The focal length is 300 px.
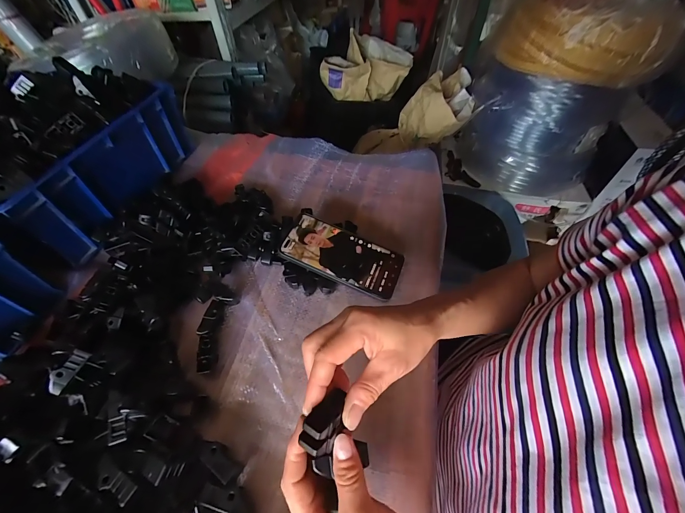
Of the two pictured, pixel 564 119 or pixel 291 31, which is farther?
pixel 291 31

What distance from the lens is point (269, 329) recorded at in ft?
1.226

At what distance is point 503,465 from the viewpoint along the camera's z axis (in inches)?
7.99

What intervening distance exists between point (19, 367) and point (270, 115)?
108.6 centimetres

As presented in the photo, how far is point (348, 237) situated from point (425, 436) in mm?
256

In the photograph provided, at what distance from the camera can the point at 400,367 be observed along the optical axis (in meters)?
0.232

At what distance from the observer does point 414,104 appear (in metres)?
0.875

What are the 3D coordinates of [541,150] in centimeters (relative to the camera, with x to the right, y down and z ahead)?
(53.3, -28.4, 79.9)

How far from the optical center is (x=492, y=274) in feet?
1.159

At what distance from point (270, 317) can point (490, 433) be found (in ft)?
0.873

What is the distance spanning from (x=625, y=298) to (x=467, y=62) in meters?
1.099

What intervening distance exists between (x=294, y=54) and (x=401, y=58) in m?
0.439

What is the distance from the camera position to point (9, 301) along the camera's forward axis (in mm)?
348

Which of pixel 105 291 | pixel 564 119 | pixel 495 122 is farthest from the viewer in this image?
pixel 495 122

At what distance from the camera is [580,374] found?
0.595 feet

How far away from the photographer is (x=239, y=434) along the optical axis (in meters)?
0.308

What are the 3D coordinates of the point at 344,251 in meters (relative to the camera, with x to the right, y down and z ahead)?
(0.002, -0.007, 0.413)

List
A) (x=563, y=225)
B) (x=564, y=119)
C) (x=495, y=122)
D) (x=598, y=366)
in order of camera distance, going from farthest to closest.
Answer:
1. (x=563, y=225)
2. (x=495, y=122)
3. (x=564, y=119)
4. (x=598, y=366)

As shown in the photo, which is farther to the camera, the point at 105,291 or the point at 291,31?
the point at 291,31

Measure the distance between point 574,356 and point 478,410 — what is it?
10.2 cm

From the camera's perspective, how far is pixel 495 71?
2.770 ft

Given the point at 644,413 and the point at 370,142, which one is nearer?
the point at 644,413

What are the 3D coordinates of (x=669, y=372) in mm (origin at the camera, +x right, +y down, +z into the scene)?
(165, 59, 150)
